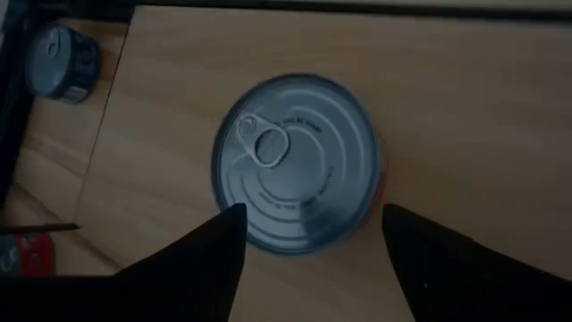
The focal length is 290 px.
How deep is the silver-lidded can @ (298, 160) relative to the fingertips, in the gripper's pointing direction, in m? Around 0.030 metres to go.
